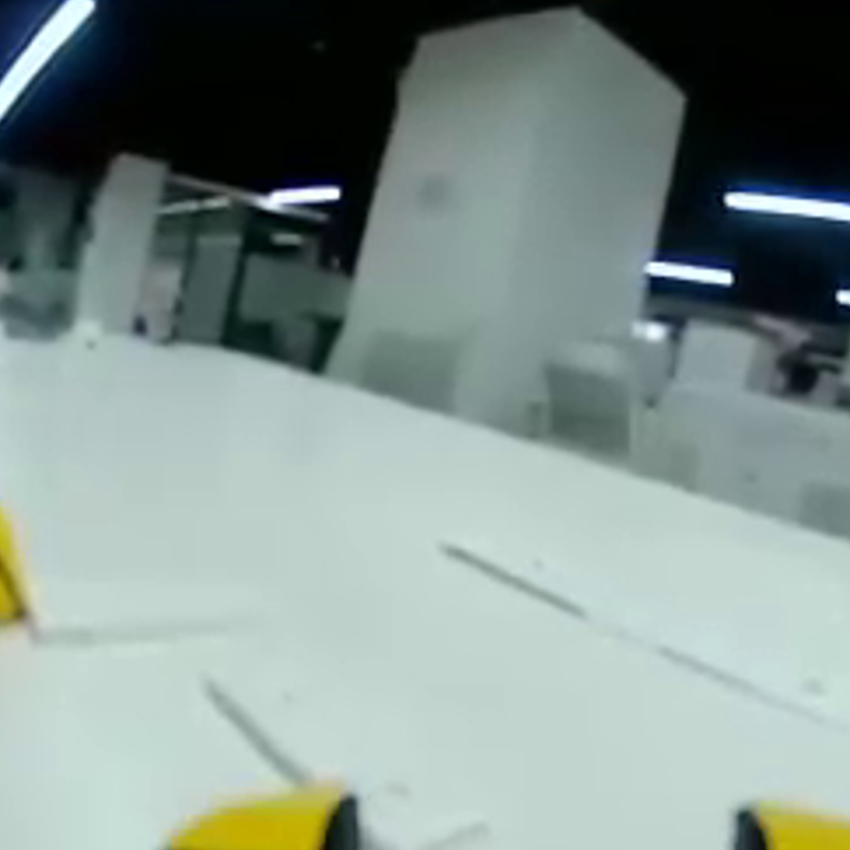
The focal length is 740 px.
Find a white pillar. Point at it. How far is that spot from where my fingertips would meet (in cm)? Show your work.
Where the fingertips would meet: at (591, 755), depth ~ 12.8 cm
White pillar: at (533, 138), depth ~ 294.3 cm
Ahead = object depth - fingertip depth = 294.3 - 12.8 = 281.5 cm
Right of the fingertips ~ 0.2 cm
Down from the fingertips ~ -141.1 cm
Straight-line distance = sqrt(ahead**2 + right**2 + down**2) = sqrt(281.5**2 + 0.2**2 + (-141.1)**2) = 314.9 cm
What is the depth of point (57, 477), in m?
0.395
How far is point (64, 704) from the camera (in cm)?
18.5
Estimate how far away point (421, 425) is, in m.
0.988
